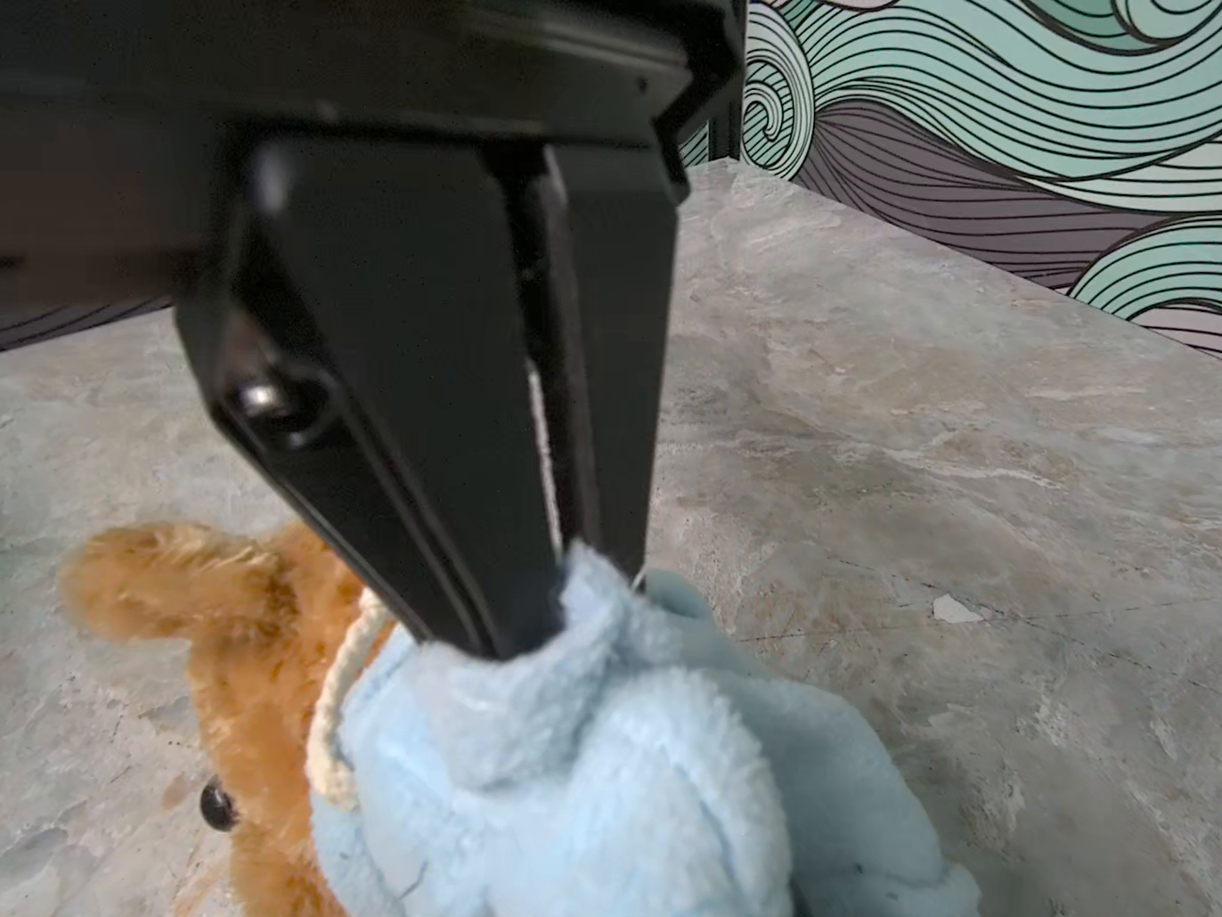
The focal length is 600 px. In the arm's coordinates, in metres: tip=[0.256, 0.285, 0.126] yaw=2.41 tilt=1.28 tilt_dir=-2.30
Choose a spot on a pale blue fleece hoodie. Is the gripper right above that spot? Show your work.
Pale blue fleece hoodie: pixel (586, 786)
Going straight down, the gripper lands at: (673, 869)
Offset right in the image ~ -0.009 m
Offset up in the image ~ -0.004 m
Image right, in the arm's axes = (cos(yaw), sin(yaw)) = (cos(2.41), sin(2.41)) = (-0.744, 0.668)
Image up, in the arm's axes = (-sin(yaw), cos(yaw)) = (-0.668, -0.744)
Move = offset right * image right + offset up * image up = -0.009 * (-0.744, 0.668) + (-0.004) * (-0.668, -0.744) = (0.009, -0.003) m
Target = tip + move = (0.256, 0.285) + (0.009, -0.003) = (0.265, 0.282) m
Length of the move = sqrt(0.009**2 + (-0.003)**2) = 0.009 m
Lined up (within 0.02 m)? 0.009 < 0.02, so yes
